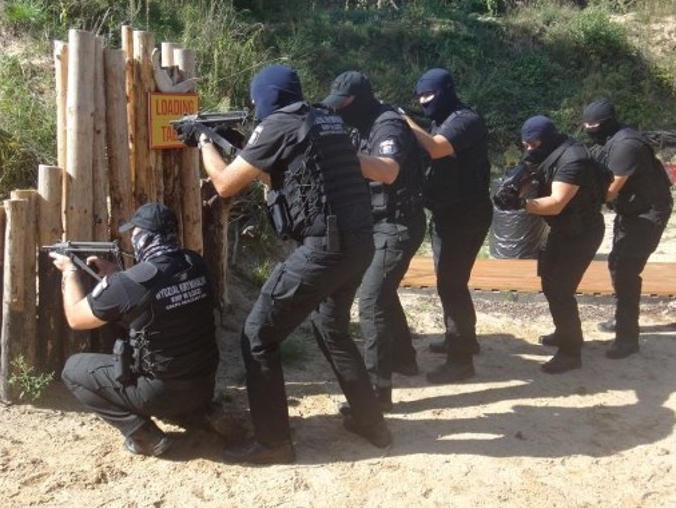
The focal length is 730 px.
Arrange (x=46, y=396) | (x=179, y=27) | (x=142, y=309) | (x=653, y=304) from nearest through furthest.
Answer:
(x=142, y=309)
(x=46, y=396)
(x=653, y=304)
(x=179, y=27)

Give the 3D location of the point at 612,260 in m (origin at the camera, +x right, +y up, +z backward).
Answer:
(2.11, -0.05, -5.67)

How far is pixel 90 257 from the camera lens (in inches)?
154

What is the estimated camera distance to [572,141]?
16.9ft

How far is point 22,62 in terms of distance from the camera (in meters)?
6.76

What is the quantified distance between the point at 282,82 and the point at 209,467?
2.04m

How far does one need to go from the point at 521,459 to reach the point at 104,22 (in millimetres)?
6470

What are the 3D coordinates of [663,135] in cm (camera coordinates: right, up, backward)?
(667, 243, -1517)

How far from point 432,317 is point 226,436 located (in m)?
2.85

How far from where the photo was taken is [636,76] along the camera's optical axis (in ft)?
54.6

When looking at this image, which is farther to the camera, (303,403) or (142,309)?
(303,403)

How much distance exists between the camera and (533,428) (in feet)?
14.5

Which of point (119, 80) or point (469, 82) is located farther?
point (469, 82)

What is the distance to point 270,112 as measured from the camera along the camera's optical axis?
3.75 meters

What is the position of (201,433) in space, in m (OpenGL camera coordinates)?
(-0.76, -0.99, -4.02)

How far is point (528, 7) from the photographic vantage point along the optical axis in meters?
18.7

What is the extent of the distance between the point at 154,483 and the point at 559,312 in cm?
304

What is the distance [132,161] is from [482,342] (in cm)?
306

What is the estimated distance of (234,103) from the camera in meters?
8.16

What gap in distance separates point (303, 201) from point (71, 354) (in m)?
1.82

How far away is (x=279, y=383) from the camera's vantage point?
151 inches

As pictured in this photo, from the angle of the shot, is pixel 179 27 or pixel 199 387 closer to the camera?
pixel 199 387

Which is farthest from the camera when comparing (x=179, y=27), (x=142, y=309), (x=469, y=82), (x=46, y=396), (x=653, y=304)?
(x=469, y=82)
